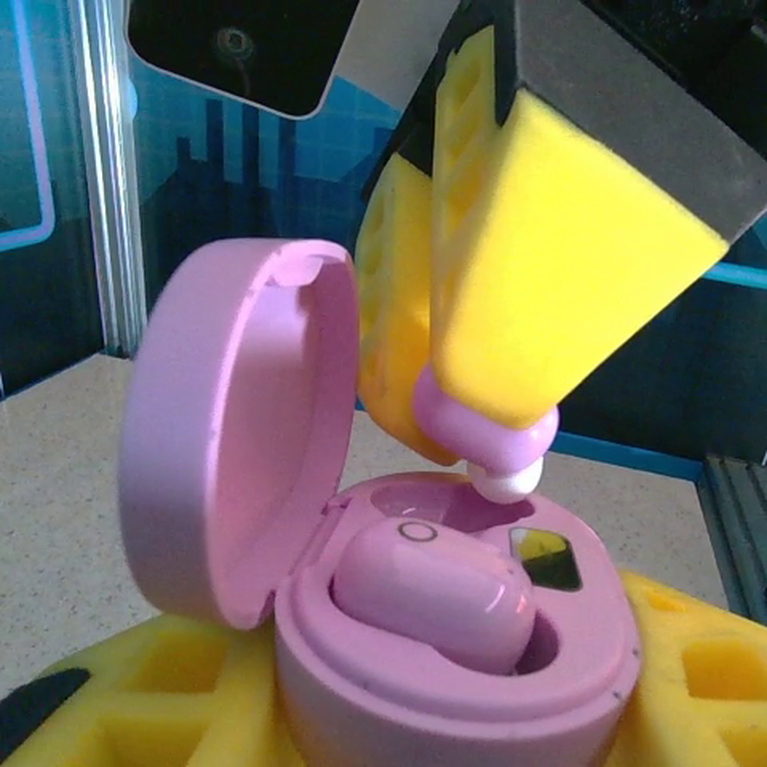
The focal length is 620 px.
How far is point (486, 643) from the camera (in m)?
0.057
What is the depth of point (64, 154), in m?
0.660
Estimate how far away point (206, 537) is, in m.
0.049
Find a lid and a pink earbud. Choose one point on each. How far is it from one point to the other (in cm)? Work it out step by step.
Lid: pixel (229, 307), depth ≈ 4.9 cm
Pink earbud: pixel (417, 579), depth ≈ 5.9 cm
Gap across the image ≈ 2.9 cm
Depth gap = 5.9 − 4.9 = 1.0 cm
Straight-line distance = √(gap across the image² + depth gap²) = √(2.9² + 1.0²) = 3.1 cm
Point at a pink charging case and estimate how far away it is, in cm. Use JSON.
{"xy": [240, 526], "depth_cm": 6.5}
